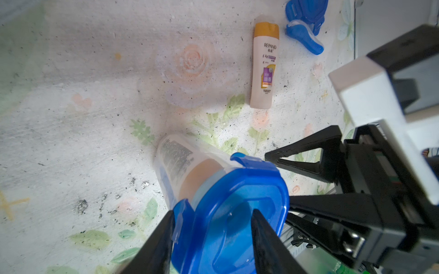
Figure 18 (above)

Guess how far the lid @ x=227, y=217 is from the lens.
9.0 cm
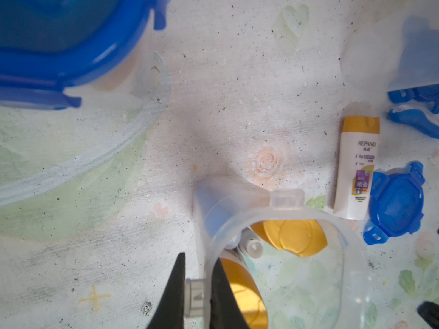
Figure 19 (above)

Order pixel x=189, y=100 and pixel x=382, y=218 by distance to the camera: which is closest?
pixel x=189, y=100
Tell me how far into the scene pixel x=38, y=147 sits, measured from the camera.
16.0 cm
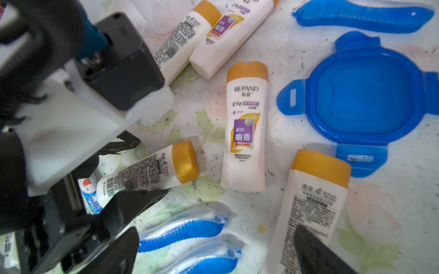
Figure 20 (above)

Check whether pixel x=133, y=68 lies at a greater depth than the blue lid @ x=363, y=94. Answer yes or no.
no
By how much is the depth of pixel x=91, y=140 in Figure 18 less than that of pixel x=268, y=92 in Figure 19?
4.8 cm
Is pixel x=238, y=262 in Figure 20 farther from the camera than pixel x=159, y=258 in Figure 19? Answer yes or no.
no
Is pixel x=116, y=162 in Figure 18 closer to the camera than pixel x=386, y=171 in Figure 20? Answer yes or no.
no
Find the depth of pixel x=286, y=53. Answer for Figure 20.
17.6 cm
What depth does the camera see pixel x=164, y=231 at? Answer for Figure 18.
7.6 cm
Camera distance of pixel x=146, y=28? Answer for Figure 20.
24.2 cm
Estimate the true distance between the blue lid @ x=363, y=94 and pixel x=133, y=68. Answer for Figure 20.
18.0 cm
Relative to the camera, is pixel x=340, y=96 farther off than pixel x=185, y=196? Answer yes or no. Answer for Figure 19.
yes
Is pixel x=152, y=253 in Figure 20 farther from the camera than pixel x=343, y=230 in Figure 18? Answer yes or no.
yes
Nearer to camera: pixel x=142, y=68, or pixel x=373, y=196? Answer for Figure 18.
pixel x=373, y=196
